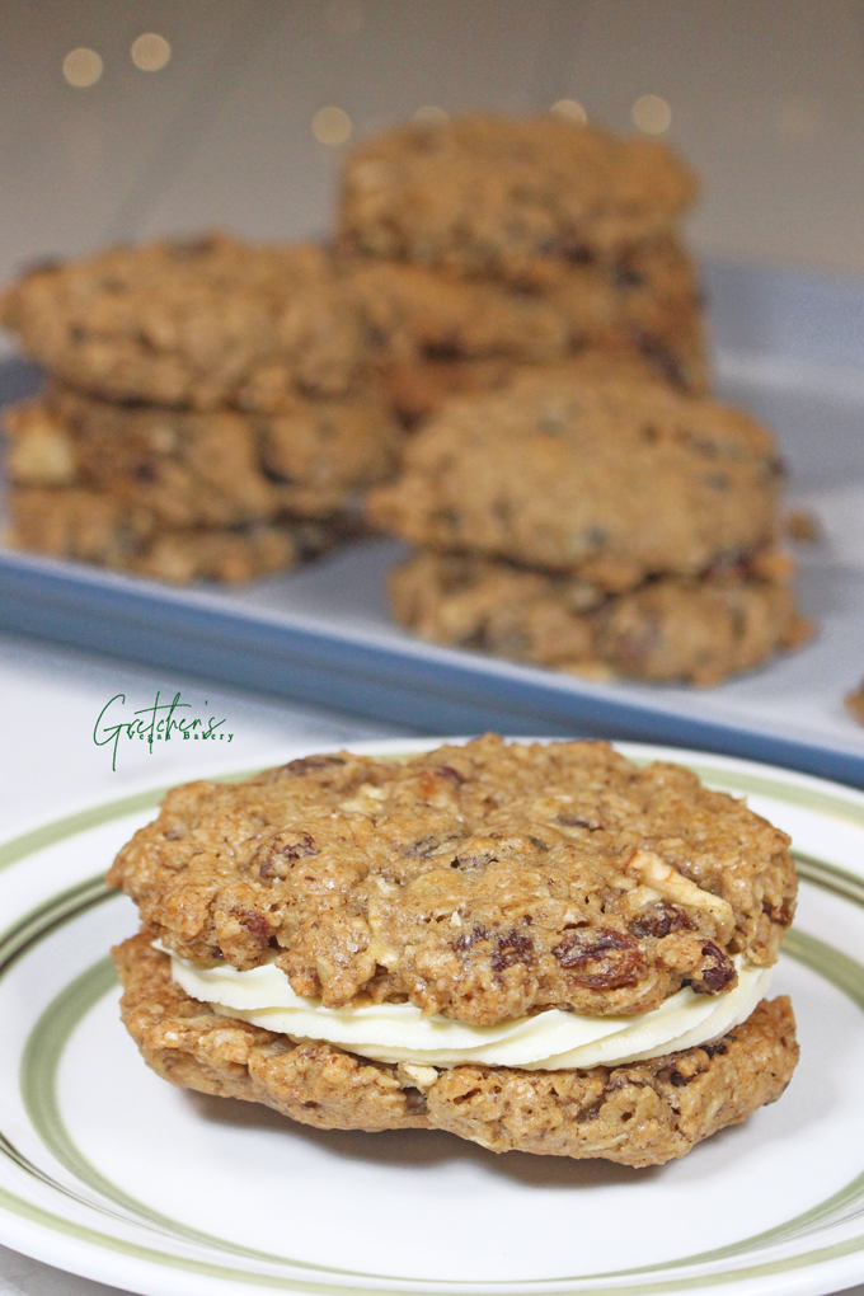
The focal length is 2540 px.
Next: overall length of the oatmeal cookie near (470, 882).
At its longest, the oatmeal cookie near (470, 882) measures roughly 3.3 inches.

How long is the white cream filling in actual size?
Judging from the image, the white cream filling is about 2.6 inches long.

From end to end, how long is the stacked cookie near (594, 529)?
The real-world length of the stacked cookie near (594, 529) comes to approximately 3.3 inches.

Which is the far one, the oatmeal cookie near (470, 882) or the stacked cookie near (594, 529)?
As for the oatmeal cookie near (470, 882) and the stacked cookie near (594, 529), the farther away is the stacked cookie.

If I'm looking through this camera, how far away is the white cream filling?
The z-distance from the camera to the white cream filling is 11.8 inches.

